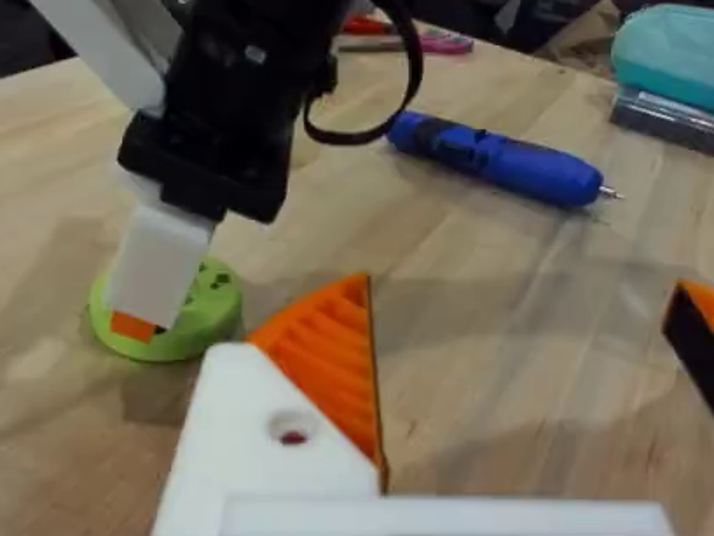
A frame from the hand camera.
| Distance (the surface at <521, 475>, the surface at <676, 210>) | 38 cm |
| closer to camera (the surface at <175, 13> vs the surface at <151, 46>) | the surface at <151, 46> |
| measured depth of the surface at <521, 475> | 34 cm |
